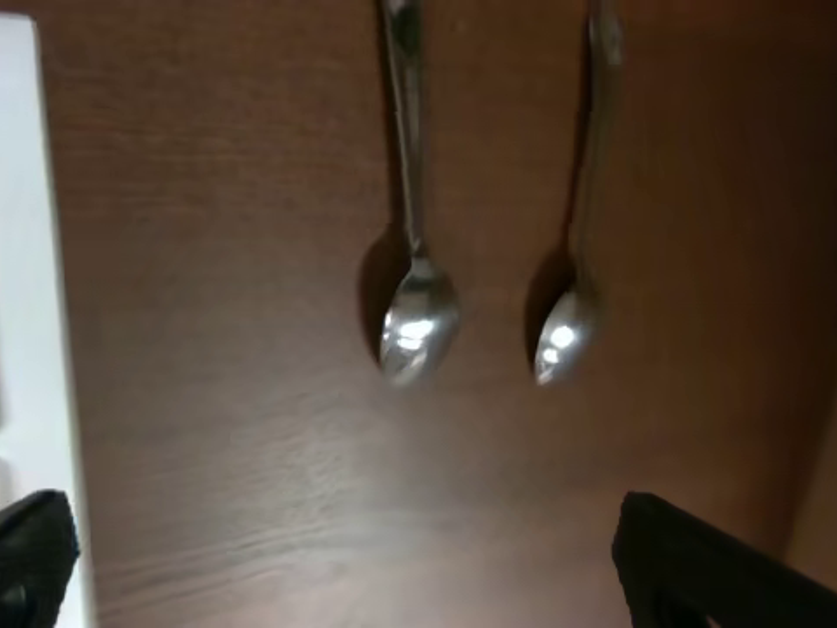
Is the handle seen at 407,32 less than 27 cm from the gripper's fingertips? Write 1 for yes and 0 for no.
1
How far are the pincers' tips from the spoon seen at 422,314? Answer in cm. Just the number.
17.6
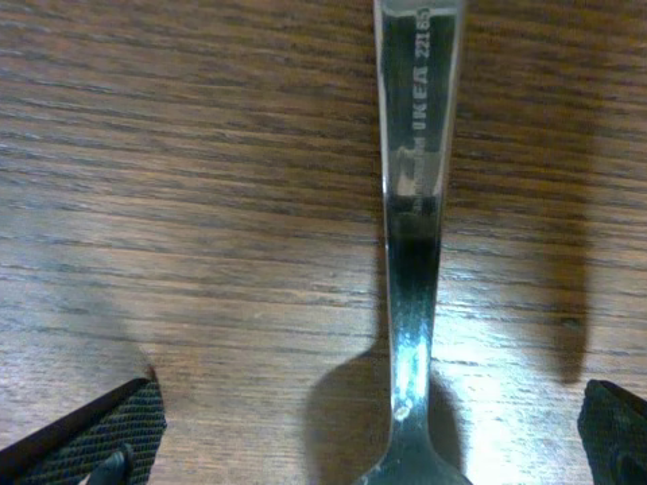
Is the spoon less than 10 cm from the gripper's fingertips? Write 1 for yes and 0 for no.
1
